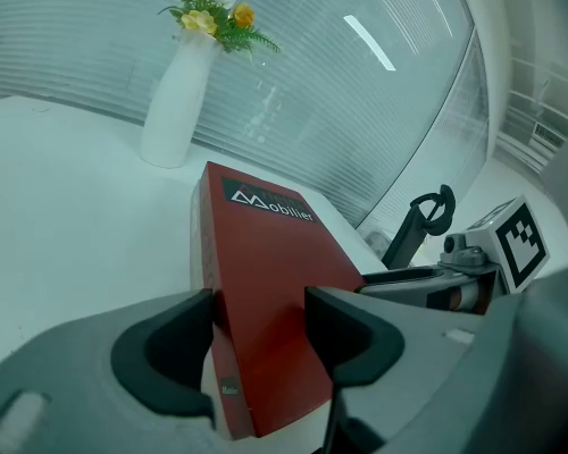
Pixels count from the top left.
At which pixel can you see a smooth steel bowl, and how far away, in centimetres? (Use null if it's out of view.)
null
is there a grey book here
Nope
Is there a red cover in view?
Yep
